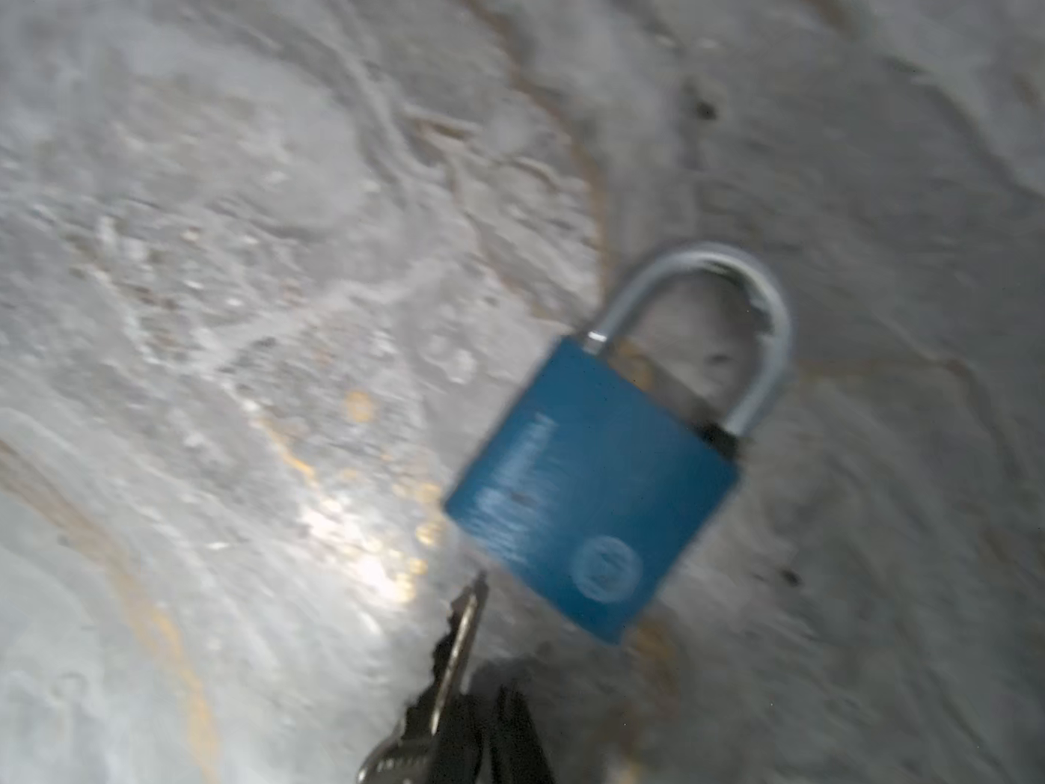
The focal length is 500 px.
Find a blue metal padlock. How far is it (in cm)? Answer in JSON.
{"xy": [594, 484], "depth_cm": 8.0}
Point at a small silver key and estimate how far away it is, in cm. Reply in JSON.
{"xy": [394, 768], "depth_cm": 10.0}
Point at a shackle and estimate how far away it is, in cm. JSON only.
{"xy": [693, 256], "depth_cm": 8.5}
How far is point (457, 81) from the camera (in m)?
0.09
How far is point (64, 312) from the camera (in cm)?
10.3
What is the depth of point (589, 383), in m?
0.08
